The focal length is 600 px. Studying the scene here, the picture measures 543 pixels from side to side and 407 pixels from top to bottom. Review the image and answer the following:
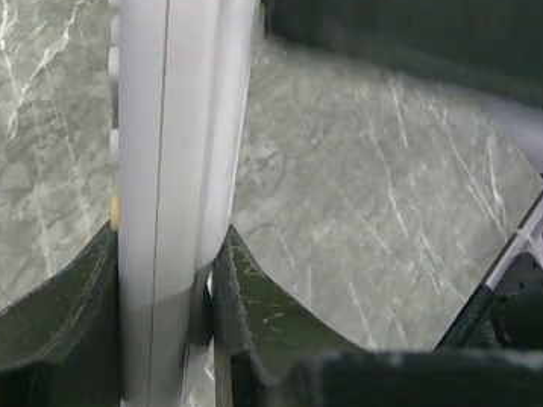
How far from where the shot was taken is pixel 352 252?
1.624ft

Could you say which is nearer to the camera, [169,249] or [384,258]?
[169,249]

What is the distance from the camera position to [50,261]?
0.341m

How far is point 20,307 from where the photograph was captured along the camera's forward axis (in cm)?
8.7

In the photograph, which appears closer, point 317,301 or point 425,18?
point 425,18

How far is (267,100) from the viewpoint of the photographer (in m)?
0.511

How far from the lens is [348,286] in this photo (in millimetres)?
477

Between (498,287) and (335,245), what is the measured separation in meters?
0.187

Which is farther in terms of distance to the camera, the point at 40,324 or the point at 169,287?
the point at 169,287

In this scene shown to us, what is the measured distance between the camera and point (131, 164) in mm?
89

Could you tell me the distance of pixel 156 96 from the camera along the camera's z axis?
0.082 m

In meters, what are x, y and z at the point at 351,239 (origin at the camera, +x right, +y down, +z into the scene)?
(0.064, 0.028, 0.500)

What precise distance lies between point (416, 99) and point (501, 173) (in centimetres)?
13.0

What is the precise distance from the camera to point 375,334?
18.63 inches

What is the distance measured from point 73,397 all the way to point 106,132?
34.2 cm

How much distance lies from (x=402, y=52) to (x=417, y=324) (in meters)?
0.443

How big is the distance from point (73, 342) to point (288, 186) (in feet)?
1.343

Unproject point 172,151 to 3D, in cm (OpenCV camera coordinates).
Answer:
(-1.5, -0.8, 8.8)

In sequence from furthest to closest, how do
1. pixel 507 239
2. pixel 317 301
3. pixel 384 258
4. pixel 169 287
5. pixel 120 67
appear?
pixel 507 239, pixel 384 258, pixel 317 301, pixel 169 287, pixel 120 67

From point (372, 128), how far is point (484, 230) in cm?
15.5

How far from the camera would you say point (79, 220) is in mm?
362

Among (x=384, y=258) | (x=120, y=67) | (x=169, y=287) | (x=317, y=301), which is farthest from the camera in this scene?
(x=384, y=258)

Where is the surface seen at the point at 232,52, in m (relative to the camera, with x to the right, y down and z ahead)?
(-0.006, -0.022, 0.087)
